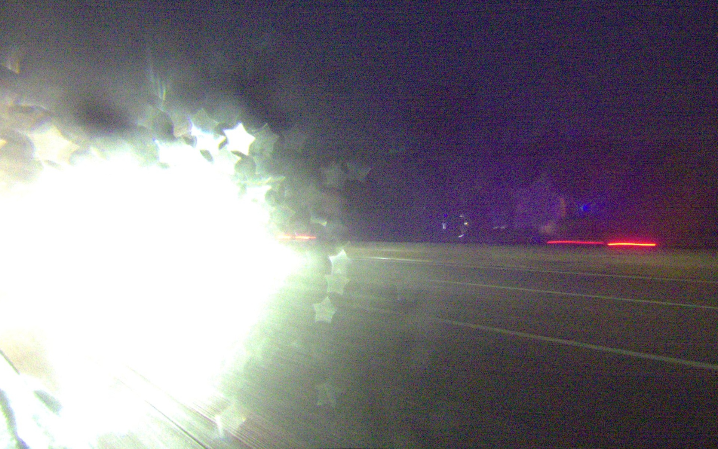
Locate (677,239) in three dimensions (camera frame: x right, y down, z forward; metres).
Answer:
(10.87, 0.53, 12.51)

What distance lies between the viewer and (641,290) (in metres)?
8.08

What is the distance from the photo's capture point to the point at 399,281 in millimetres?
10121

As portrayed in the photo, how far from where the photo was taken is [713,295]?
7393 mm

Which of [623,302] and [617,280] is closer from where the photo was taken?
[623,302]

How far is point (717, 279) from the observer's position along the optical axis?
31.3ft

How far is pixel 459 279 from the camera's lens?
10134 mm

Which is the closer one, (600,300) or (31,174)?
(31,174)

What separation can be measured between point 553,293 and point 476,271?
13.4 ft

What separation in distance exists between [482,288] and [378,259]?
8561 millimetres

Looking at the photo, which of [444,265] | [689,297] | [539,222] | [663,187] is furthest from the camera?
[663,187]

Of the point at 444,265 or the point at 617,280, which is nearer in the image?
the point at 617,280

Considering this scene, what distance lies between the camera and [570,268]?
12082mm

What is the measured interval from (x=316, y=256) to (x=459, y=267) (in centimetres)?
851

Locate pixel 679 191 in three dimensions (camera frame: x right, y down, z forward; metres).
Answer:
(37.75, -3.56, 43.18)

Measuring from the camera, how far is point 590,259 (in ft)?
38.9

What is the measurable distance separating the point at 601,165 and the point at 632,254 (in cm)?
4821

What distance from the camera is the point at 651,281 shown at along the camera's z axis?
916cm

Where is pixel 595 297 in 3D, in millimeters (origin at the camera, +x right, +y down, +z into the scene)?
(4872, 1445, 7511)

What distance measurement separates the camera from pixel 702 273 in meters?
10.0

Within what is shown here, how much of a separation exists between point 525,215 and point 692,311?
116 ft

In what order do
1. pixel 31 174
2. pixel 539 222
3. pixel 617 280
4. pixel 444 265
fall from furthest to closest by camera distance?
pixel 539 222 > pixel 444 265 > pixel 617 280 > pixel 31 174

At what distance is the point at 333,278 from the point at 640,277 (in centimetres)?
858
